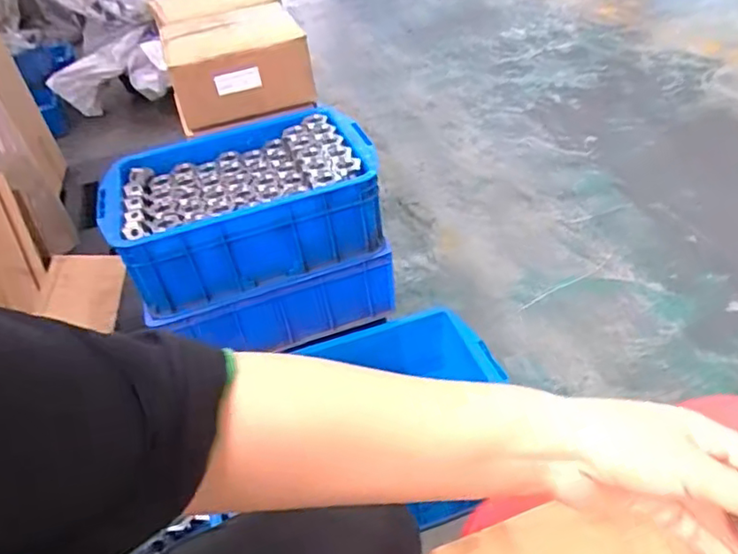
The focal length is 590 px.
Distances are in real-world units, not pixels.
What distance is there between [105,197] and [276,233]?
292mm

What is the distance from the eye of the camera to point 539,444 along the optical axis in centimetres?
30.0

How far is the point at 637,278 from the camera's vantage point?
1311mm

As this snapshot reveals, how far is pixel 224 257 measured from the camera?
2.964ft

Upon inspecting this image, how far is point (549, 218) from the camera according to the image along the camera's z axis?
155.7cm

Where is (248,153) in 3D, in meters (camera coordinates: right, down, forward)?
(-0.222, -0.227, 1.089)

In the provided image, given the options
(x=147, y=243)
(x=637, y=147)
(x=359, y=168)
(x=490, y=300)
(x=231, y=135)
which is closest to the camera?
(x=147, y=243)

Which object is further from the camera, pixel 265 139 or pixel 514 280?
pixel 514 280

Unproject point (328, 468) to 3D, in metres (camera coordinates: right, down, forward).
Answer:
(-0.021, 0.101, 0.312)

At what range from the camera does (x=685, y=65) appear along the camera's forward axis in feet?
7.353

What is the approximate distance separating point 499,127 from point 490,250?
0.688 meters

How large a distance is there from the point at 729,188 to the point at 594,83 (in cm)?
82.1

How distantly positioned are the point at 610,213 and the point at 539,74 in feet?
3.551

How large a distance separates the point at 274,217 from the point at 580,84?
1.729 meters

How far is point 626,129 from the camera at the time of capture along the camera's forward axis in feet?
6.123

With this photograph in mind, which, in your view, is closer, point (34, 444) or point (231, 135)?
point (34, 444)

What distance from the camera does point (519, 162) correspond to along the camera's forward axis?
5.860ft

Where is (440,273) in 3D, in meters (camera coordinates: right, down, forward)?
(0.172, -0.010, 1.425)

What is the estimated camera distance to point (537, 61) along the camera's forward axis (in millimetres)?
2491

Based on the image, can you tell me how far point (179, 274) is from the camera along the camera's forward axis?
0.907 meters

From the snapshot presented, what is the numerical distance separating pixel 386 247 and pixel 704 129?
1.365 m

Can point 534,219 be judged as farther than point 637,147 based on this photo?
No

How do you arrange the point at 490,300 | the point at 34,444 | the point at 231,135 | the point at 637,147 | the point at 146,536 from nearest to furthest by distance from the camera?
the point at 34,444
the point at 146,536
the point at 231,135
the point at 490,300
the point at 637,147
